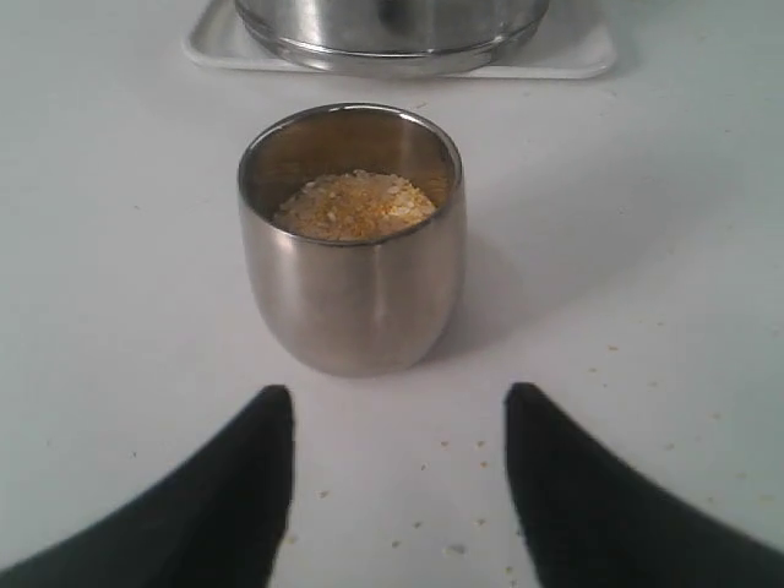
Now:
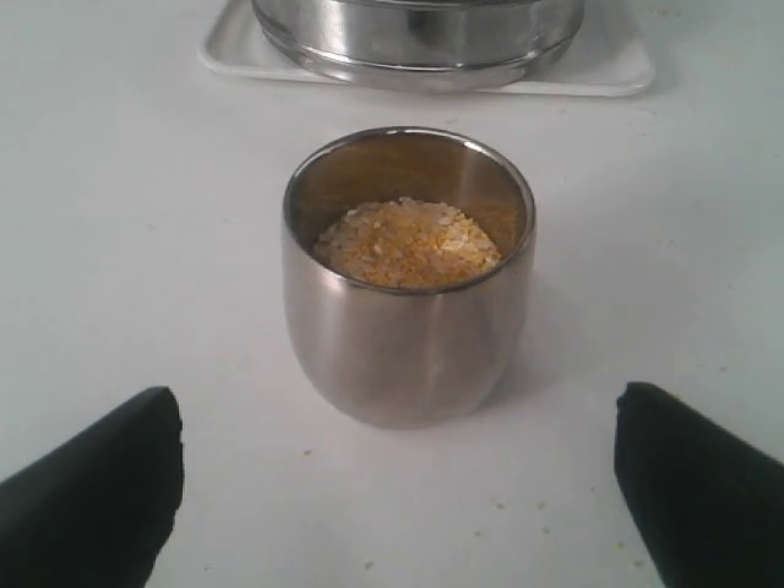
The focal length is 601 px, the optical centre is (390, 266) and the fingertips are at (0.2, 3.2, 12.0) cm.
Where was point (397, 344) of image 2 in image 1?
[342, 294]
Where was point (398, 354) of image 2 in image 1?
[344, 303]
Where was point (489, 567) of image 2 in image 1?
[430, 494]
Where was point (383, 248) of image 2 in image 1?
[336, 215]
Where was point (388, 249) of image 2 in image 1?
[341, 215]
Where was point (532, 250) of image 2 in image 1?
[461, 207]
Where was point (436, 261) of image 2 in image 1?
[383, 225]
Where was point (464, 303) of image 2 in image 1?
[398, 253]
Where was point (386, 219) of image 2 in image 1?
[341, 190]
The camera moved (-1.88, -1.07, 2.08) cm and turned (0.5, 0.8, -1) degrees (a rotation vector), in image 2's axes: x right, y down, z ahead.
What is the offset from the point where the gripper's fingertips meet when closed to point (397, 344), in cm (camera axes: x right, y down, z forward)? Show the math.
Match in image 1: (342, 294)
Lens distortion: small
With the camera's turn undone = (342, 294) rotated by (-0.5, -0.8, 1) degrees = (333, 298)
Shift in x = 333 - 397 = -64 px
Pixels from centre = 333 - 390 = -57 px
Depth = (focal length * move right - pixels from centre * move ahead) / shift = (601 * (-1.88) - (-57) * 2.08) / (-64) = (-1129.88 - (-118.56)) / (-64) = -1011.32 / (-64) = 15.8 cm
Right of the camera = (x - centre x) * depth / focal length = (397 - 390) * 15.8 / 601 = 0.2 cm
Down from the camera = (y - centre y) * depth / focal length = (344 - 266) * 15.8 / 601 = 2.1 cm
From the fingertips = (right, down, depth) - fingertips = (0.2, 2.1, 15.8) - (0.2, 3.2, 12.0) = (0.0, -1.1, 3.8) cm
If I closed now, would that point be between the fingertips? no
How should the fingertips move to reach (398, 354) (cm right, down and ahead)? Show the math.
Match in image 1: (344, 303)
Lens distortion: small
With the camera's turn undone = (344, 303) rotated by (-0.5, -0.8, 1) degrees = (335, 307)
Shift in x = 335 - 398 = -63 px
Pixels from centre = 335 - 390 = -55 px
Depth = (focal length * move right - pixels from centre * move ahead) / shift = (601 * (-1.88) - (-55) * 2.08) / (-63) = (-1129.88 - (-114.4)) / (-63) = -1015.48 / (-63) = 16.1 cm
Right of the camera = (x - centre x) * depth / focal length = (398 - 390) * 16.1 / 601 = 0.2 cm
Down from the camera = (y - centre y) * depth / focal length = (354 - 266) * 16.1 / 601 = 2.4 cm
From the fingertips = (right, down, depth) - fingertips = (0.2, 2.4, 16.1) - (0.2, 3.2, 12.0) = (0.0, -0.8, 4.1) cm
If I closed now, would that point be between the fingertips? no
